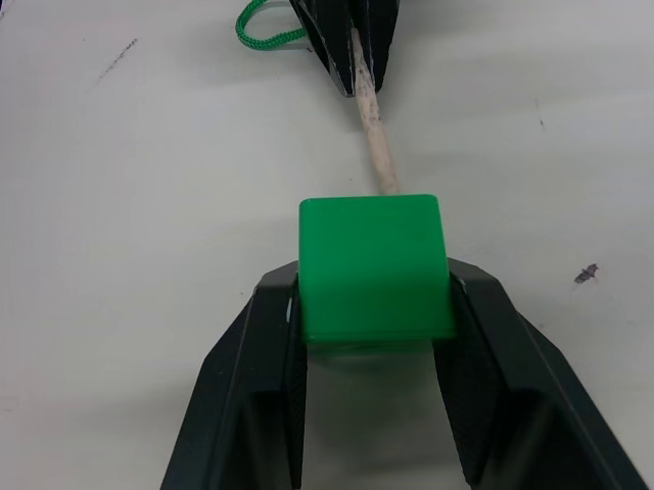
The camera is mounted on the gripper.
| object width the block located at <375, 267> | 28 millimetres |
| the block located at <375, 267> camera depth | 75 millimetres |
